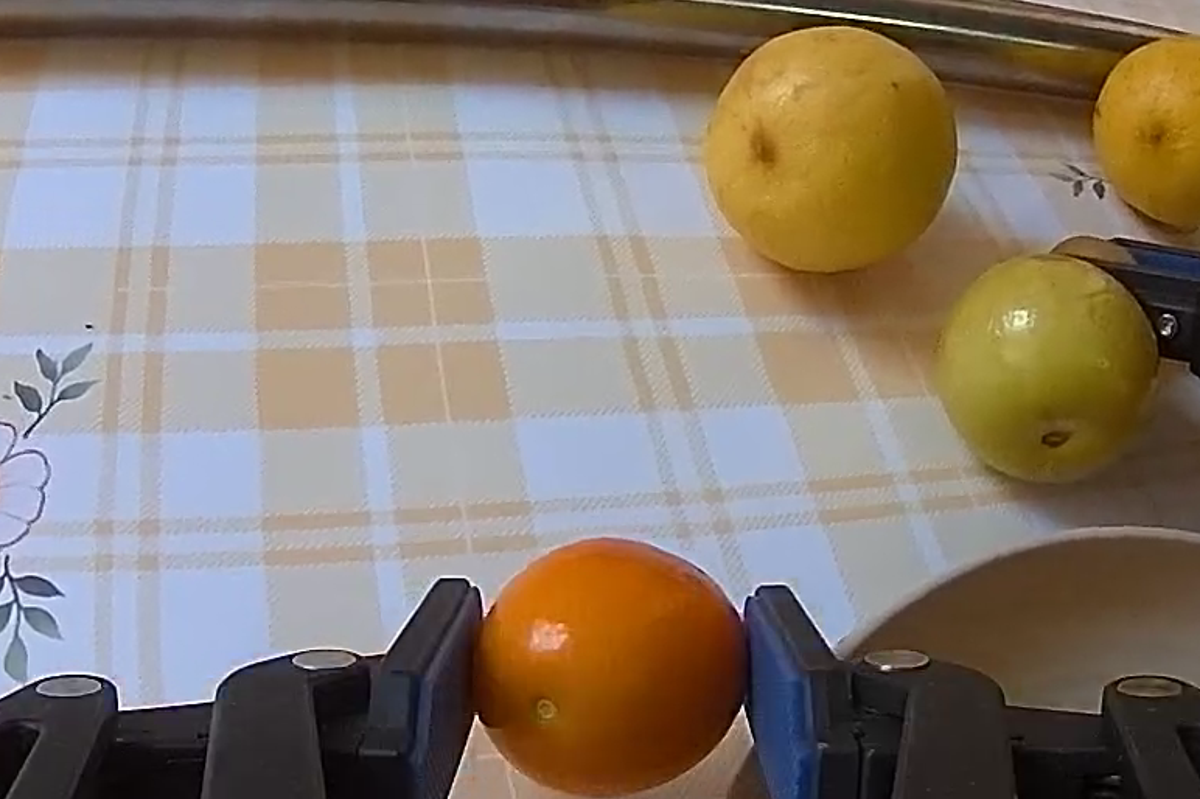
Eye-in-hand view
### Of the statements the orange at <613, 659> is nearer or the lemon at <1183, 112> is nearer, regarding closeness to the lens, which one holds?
The orange is nearer

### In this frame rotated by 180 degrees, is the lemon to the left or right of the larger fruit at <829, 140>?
Left

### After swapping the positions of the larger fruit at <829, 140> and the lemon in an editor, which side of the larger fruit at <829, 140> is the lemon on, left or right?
Left

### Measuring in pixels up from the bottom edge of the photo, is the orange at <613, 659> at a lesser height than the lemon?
Yes

